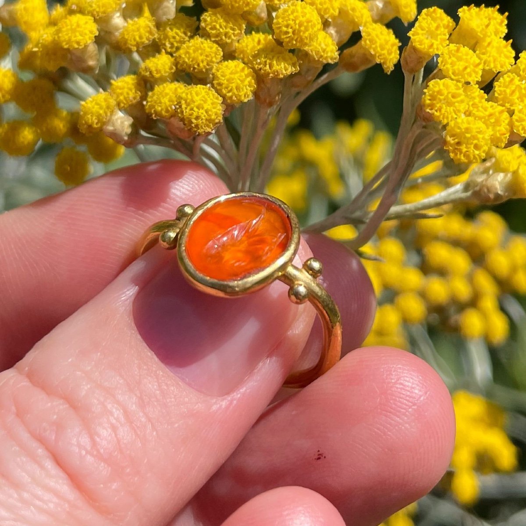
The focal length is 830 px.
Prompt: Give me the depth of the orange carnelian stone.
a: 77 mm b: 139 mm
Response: a

